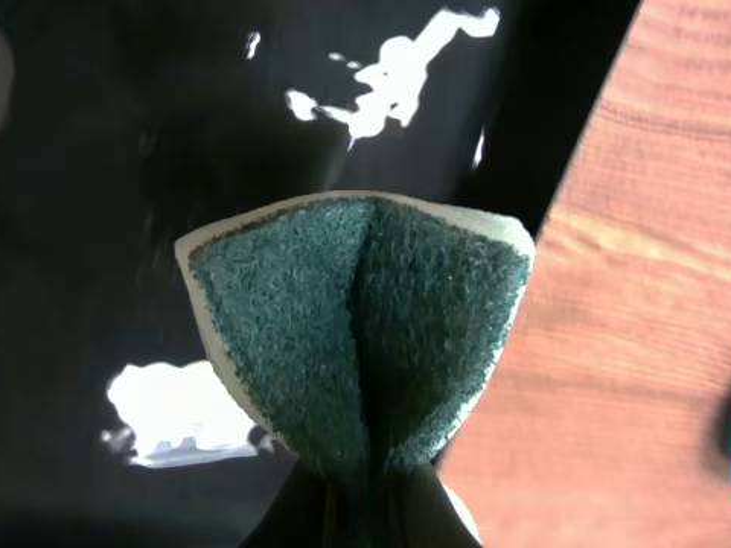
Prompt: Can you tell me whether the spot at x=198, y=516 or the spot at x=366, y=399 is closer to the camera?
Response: spot at x=366, y=399

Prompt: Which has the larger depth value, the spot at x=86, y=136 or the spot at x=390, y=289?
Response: spot at x=86, y=136

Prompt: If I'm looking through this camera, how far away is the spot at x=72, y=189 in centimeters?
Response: 14.4

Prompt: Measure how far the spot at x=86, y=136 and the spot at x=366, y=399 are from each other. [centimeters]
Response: 12.1

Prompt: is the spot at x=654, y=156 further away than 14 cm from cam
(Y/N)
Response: Y

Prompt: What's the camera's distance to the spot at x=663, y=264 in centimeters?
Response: 21.5

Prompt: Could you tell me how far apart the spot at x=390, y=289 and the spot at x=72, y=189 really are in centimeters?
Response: 11.9

